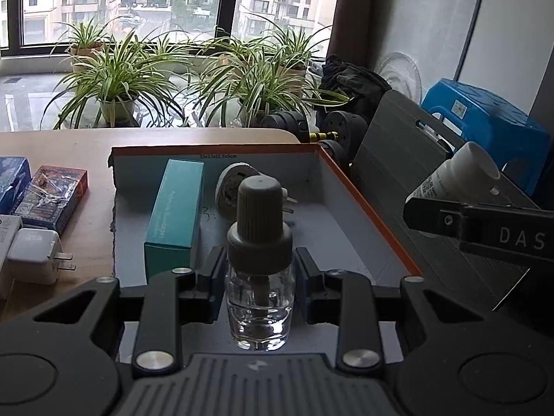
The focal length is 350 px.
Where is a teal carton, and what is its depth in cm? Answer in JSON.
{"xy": [175, 216], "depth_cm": 22.4}
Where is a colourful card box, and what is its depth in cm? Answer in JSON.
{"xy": [53, 198], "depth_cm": 28.9}
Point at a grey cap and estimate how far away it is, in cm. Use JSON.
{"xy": [258, 253], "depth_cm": 12.9}
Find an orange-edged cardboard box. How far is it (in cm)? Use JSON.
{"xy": [368, 216], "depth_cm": 30.8}
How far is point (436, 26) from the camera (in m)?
1.191
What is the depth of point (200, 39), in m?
1.778
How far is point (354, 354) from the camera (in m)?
0.062
